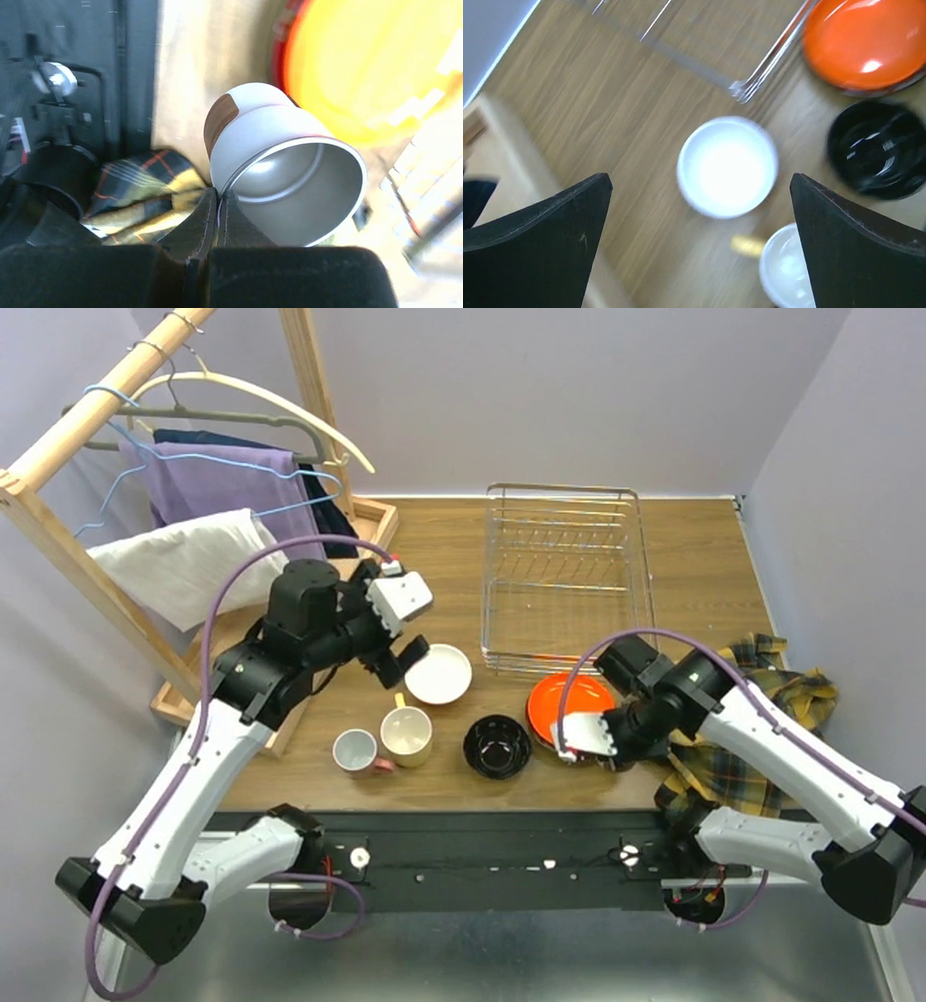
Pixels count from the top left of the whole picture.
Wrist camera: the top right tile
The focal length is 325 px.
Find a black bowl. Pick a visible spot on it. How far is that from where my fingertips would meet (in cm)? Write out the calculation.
Where the fingertips would meet: pixel (699, 181), depth ~ 14.9 cm
Black bowl: pixel (880, 149), depth ~ 38.3 cm
Forward = object depth - fingertip depth = 38.3 - 14.9 = 23.4 cm
Right of the fingertips ~ 20.6 cm
Down from the fingertips ~ -0.8 cm
Distance = sqrt(forward**2 + right**2 + down**2) = sqrt(23.4**2 + 20.6**2 + (-0.8)**2) = 31.2 cm
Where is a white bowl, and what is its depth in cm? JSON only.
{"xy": [727, 166], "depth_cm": 42.4}
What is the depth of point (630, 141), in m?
0.481
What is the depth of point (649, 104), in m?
0.486
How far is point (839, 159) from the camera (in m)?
0.365
